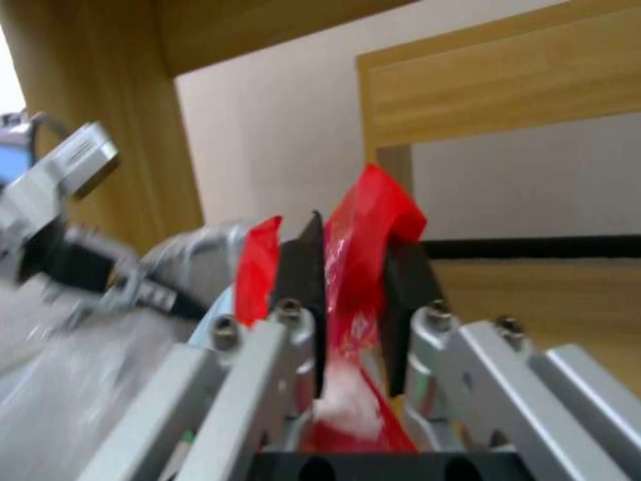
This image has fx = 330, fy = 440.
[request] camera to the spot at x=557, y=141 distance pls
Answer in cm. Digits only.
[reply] 84.0
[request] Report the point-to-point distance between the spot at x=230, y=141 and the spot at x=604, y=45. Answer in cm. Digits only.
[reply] 104.6
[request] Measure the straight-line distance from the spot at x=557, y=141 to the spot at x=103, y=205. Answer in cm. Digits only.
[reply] 113.4
